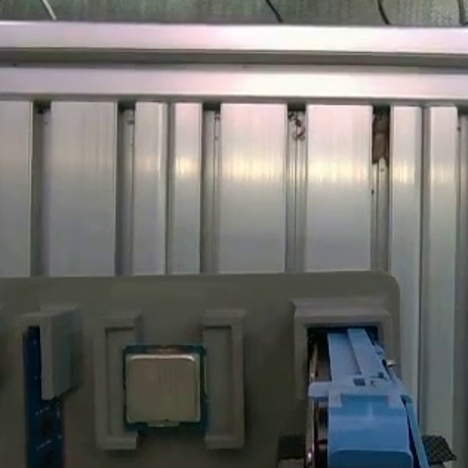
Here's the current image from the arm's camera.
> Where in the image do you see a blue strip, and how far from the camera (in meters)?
<36, 453>, 0.25 meters
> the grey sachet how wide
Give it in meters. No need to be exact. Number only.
No grey sachet visible
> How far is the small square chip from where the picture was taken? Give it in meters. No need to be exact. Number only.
0.25
